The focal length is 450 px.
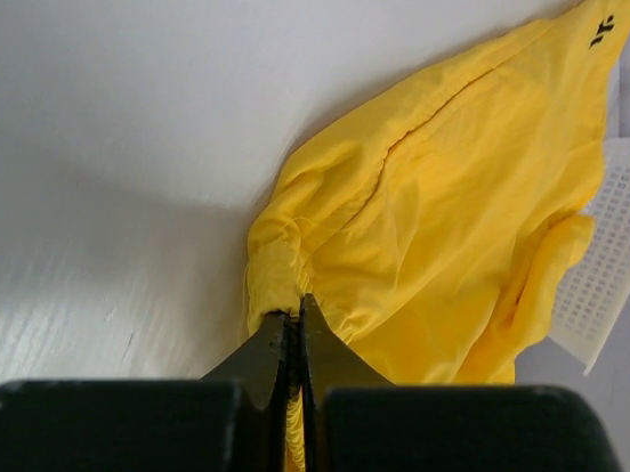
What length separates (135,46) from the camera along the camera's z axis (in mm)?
123

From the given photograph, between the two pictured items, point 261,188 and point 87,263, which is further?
point 261,188

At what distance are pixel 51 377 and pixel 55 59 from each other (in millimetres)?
94

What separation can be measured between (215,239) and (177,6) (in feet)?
0.259

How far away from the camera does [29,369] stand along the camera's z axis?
12.7 centimetres

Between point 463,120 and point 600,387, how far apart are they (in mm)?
719

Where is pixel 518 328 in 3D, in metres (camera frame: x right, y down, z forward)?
(0.175, 0.080, 0.384)

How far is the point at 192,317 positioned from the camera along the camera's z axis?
17.2cm

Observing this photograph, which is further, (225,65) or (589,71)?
(589,71)

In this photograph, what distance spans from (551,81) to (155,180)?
0.296 m

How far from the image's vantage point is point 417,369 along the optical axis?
26.6 cm

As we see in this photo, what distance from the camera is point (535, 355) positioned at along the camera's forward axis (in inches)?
31.92

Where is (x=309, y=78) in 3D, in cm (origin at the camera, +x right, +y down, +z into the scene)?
(-0.2, -6.3, 17.8)

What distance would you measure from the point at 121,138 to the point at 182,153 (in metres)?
0.021

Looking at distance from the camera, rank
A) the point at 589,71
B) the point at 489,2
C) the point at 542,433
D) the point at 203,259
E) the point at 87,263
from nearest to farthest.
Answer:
the point at 542,433, the point at 87,263, the point at 203,259, the point at 489,2, the point at 589,71

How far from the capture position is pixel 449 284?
306 millimetres

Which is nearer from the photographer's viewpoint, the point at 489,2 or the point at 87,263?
the point at 87,263

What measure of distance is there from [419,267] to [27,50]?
0.209 meters

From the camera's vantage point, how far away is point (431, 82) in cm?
22.8

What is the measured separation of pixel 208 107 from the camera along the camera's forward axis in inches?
5.79

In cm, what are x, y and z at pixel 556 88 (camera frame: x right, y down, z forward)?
(17.3, -10.6, 32.5)

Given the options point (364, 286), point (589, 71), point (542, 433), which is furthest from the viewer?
point (589, 71)

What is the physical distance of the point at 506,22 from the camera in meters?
0.292
